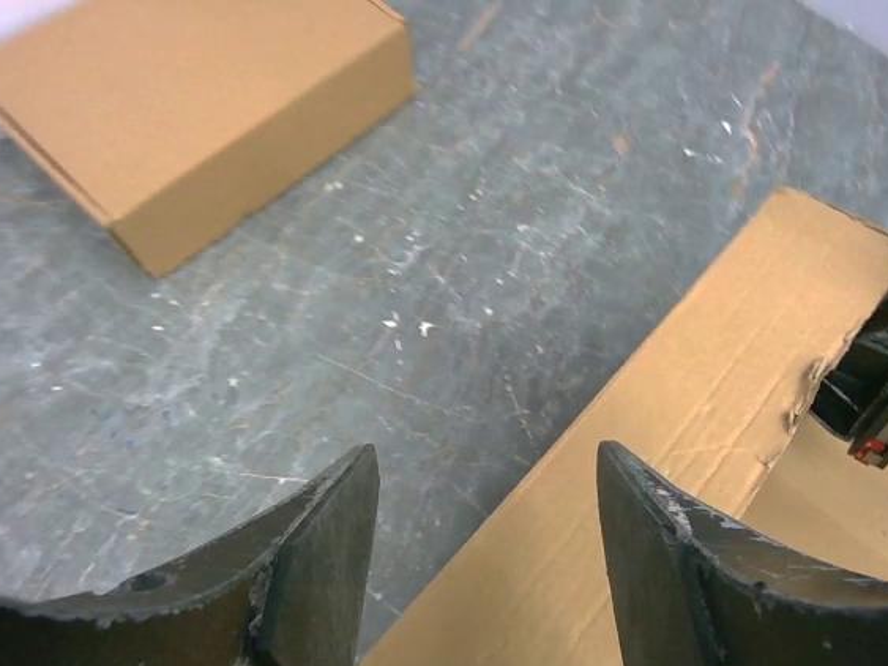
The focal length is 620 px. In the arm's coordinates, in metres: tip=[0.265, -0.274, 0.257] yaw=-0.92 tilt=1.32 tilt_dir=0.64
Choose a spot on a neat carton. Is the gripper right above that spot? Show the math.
Neat carton: pixel (172, 114)
Where the gripper would land: (466, 584)
Gap right in the picture ≈ -0.202 m
Gap up in the picture ≈ 0.293 m
Picture right, in the arm's axes = (cos(yaw), sin(yaw)) = (cos(-0.92), sin(-0.92)) = (0.606, -0.796)
Picture up, in the arm's axes = (-sin(yaw), cos(yaw)) = (0.796, 0.606)
Move = gap right × picture right + gap up × picture up = -0.202 × (0.606, -0.796) + 0.293 × (0.796, 0.606) = (0.111, 0.338) m
Goal = tip + move = (0.265, -0.274) + (0.111, 0.338) = (0.376, 0.064) m
Length of the move = √(0.111² + 0.338²) = 0.356 m
Lined up (within 0.02 m)? 0.356 ≥ 0.02, so no
